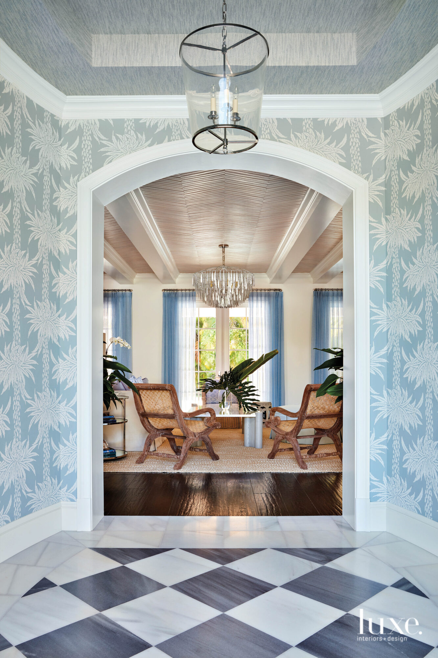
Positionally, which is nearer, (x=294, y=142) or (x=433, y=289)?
(x=433, y=289)

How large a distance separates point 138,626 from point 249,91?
2.12 m

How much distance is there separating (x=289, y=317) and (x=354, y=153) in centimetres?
559

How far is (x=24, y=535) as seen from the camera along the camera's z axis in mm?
2518

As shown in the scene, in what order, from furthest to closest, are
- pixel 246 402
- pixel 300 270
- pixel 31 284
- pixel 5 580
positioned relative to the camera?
pixel 300 270
pixel 246 402
pixel 31 284
pixel 5 580

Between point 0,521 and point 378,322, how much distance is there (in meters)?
2.49

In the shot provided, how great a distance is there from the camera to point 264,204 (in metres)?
4.47

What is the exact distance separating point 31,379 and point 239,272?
13.7 ft

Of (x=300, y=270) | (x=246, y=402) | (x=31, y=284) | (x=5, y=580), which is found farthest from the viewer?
(x=300, y=270)

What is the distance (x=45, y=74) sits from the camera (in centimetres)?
267

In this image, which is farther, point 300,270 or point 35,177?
point 300,270

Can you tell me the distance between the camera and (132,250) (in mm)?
6285

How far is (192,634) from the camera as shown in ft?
5.65

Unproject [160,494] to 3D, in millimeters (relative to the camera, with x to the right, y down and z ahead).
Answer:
(-474, 1342, 3607)

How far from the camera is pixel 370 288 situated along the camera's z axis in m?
2.88

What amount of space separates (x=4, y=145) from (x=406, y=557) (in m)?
3.15

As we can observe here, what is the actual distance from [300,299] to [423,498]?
613 cm

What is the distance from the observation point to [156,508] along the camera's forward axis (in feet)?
10.7

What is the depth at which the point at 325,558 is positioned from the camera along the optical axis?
2406mm

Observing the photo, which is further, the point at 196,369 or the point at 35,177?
the point at 196,369

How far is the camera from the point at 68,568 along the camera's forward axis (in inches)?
90.1

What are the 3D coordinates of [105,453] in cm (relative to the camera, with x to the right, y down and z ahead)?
(-122, 134, 482)

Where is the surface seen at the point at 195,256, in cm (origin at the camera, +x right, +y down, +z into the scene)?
(-36, -111, 679)
